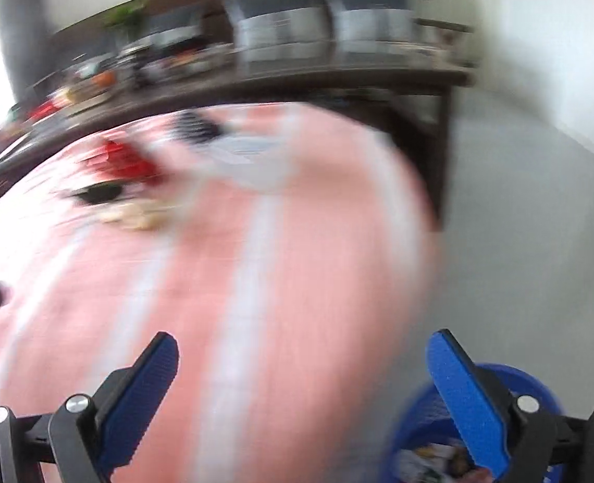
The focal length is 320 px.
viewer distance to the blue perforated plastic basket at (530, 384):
0.308 meters
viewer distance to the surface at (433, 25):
1.574 meters
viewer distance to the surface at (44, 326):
0.185 meters
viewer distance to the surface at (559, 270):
0.752 meters
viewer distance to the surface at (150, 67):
0.713 meters
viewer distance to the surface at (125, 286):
0.214 meters
